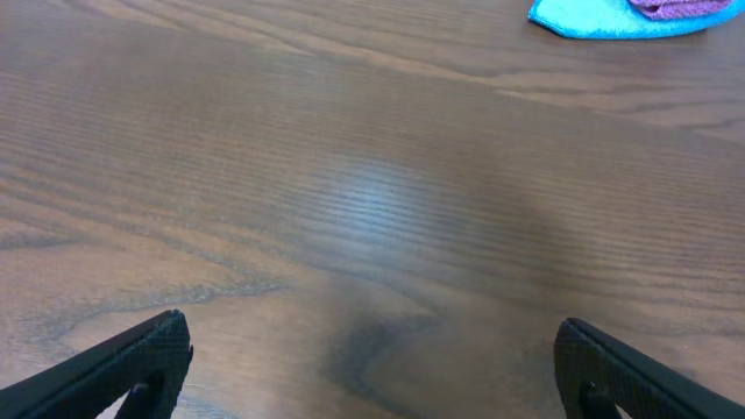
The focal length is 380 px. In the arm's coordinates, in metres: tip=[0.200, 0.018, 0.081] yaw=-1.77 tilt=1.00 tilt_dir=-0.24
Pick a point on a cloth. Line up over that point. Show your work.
Cloth: at (590, 19)
Going straight down, the gripper lands at: (356, 392)
Error right in the image ≈ 0.196 m
Error up in the image ≈ 0.295 m
Image right, in the arm's axes = (cos(yaw), sin(yaw)) = (cos(-1.77), sin(-1.77)) = (-0.198, -0.980)
Image up, in the arm's axes = (-sin(yaw), cos(yaw)) = (0.980, -0.198)
Move = error right × image right + error up × image up = 0.196 × (-0.198, -0.980) + 0.295 × (0.980, -0.198) = (0.250, -0.250) m
Target = tip + move = (0.200, 0.018) + (0.250, -0.250) = (0.450, -0.232) m
Length of the move = √(0.250² + (-0.250)²) = 0.354 m
Lined up before the move (within 0.02 m)? 0.354 ≥ 0.02, so no
